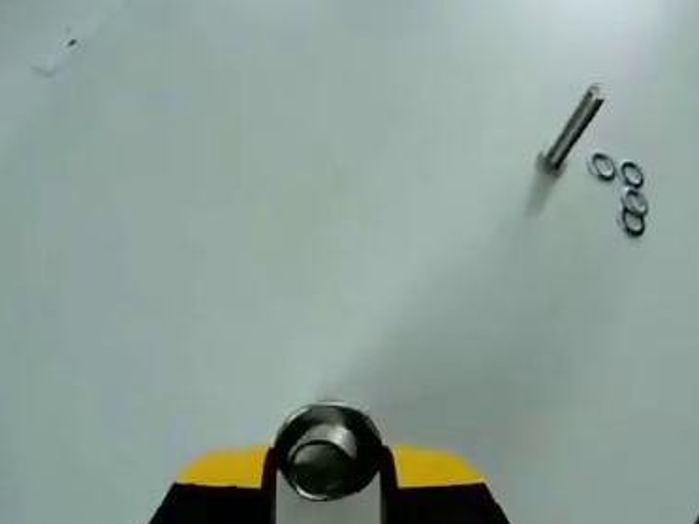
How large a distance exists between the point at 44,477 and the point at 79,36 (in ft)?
1.19

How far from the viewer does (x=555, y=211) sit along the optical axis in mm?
184

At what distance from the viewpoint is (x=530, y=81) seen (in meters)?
0.21

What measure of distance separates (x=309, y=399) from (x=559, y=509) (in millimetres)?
129

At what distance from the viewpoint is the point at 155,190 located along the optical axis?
7.77 inches

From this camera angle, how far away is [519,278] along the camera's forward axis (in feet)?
0.57

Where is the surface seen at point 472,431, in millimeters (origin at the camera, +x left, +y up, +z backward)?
(-53, -71, -153)

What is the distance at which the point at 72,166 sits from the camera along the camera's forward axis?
0.21 meters

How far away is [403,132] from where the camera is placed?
0.660ft

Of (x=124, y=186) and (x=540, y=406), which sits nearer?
(x=540, y=406)

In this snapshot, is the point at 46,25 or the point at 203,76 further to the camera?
the point at 46,25

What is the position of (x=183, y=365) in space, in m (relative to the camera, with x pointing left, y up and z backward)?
(0.076, -0.047, -0.167)

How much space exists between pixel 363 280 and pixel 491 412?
3.20 inches

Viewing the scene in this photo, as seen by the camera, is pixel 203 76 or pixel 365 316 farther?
pixel 203 76

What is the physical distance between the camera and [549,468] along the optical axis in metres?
0.14

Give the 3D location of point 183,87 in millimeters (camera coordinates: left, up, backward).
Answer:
(105, 114, -223)

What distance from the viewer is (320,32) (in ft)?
0.76

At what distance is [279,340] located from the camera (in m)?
0.17

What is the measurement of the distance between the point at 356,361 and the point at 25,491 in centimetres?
21.1

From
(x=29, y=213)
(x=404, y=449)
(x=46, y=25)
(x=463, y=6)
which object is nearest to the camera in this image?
(x=404, y=449)

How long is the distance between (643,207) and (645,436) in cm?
12.5

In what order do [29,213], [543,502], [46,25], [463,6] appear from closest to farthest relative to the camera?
[543,502] → [29,213] → [463,6] → [46,25]

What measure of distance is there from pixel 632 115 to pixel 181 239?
28.9 cm
